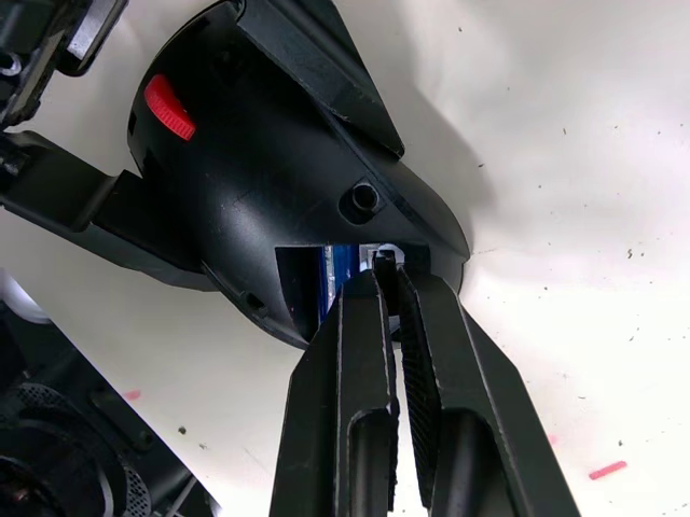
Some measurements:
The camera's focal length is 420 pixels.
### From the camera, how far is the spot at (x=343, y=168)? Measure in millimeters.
94

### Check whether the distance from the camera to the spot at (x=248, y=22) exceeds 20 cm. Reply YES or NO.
NO.

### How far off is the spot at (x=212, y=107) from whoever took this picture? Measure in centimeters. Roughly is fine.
10

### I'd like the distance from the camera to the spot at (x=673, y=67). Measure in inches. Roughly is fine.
4

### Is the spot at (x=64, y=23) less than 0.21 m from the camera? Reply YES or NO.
YES.

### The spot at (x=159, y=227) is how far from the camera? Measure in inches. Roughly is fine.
4

